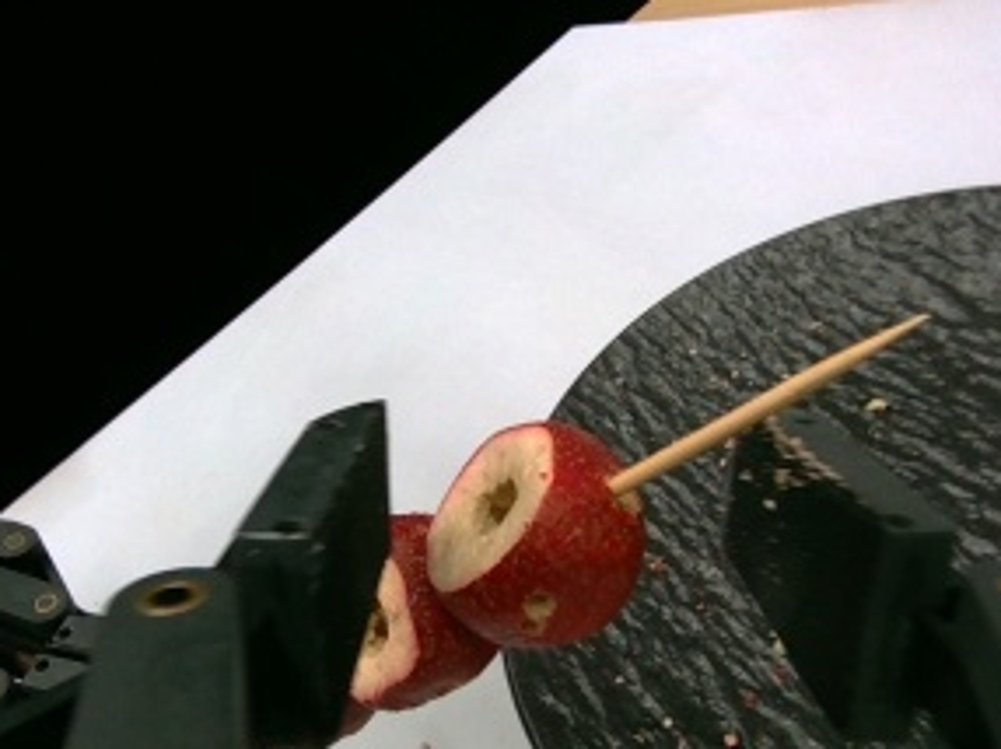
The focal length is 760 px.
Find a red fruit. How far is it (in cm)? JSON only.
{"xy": [537, 533], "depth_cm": 8.6}
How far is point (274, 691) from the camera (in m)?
0.07
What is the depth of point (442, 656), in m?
0.12
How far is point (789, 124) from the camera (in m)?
0.33
